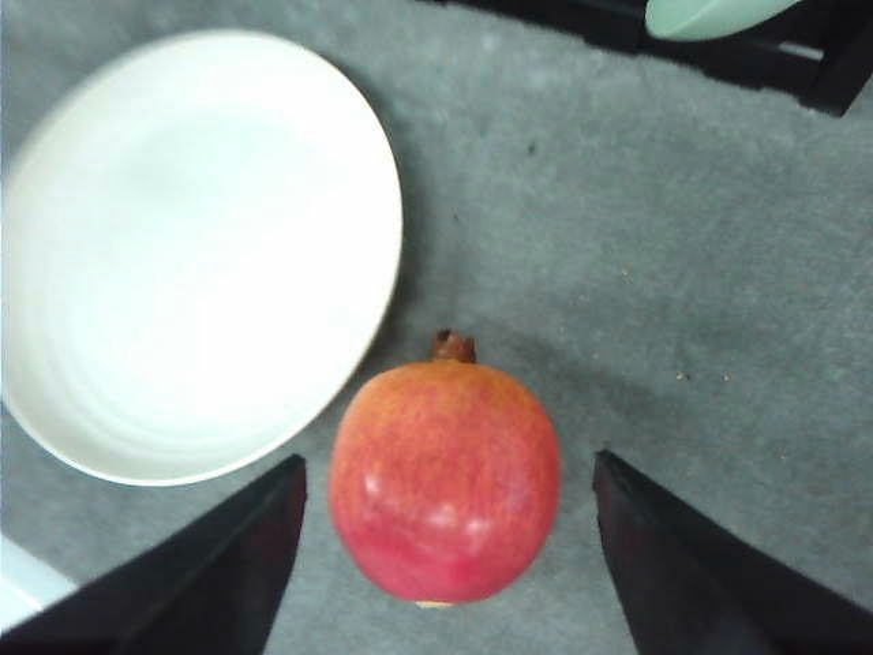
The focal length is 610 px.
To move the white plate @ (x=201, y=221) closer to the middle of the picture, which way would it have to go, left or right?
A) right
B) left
A

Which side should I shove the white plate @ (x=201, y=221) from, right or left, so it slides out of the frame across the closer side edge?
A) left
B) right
B

